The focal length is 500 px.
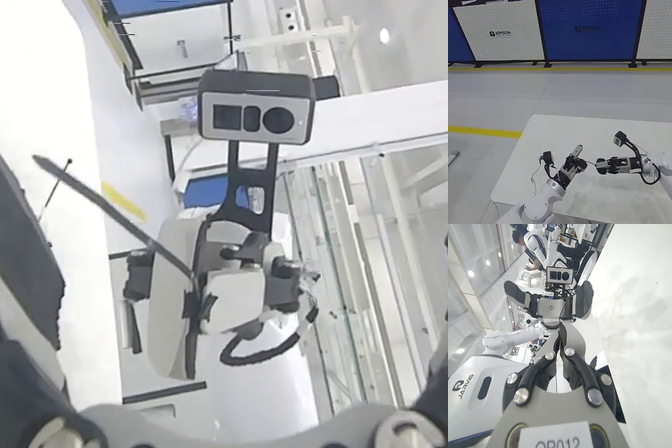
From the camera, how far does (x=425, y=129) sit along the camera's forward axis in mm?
2836

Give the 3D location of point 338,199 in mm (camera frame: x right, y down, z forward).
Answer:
(1240, -280, 5070)

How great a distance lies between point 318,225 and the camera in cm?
512.1

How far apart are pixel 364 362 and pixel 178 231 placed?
17.434 feet

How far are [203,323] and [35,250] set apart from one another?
5.41 inches

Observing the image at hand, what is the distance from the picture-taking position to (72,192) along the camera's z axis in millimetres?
621

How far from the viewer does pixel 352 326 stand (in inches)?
202.36

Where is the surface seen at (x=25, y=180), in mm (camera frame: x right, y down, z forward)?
(-203, -46, 486)

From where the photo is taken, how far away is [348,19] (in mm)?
4460

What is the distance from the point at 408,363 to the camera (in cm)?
500.8

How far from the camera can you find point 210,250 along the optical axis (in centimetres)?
24.5

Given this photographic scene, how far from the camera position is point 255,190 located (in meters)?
0.323

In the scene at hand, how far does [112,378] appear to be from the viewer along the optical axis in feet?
2.273

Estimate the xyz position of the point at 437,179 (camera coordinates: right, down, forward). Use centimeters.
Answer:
(199.0, -42.0, 431.1)

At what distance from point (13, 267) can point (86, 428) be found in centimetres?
4.5

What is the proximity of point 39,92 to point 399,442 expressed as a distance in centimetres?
57.0
